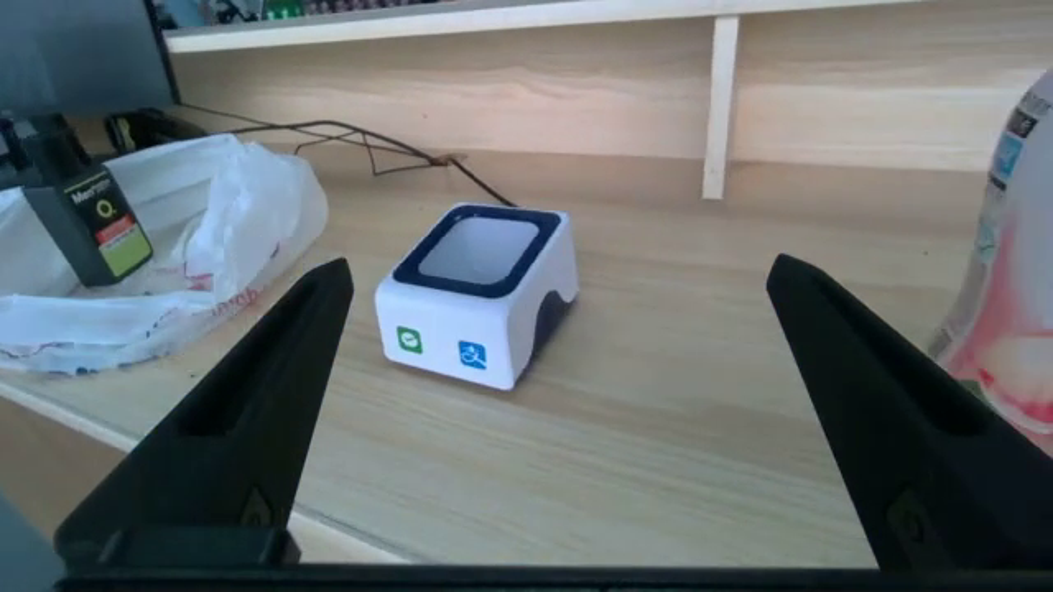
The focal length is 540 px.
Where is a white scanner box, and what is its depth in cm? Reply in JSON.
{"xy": [477, 296], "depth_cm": 27.7}
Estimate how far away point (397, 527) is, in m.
0.223
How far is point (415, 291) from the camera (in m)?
0.290
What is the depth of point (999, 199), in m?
0.189
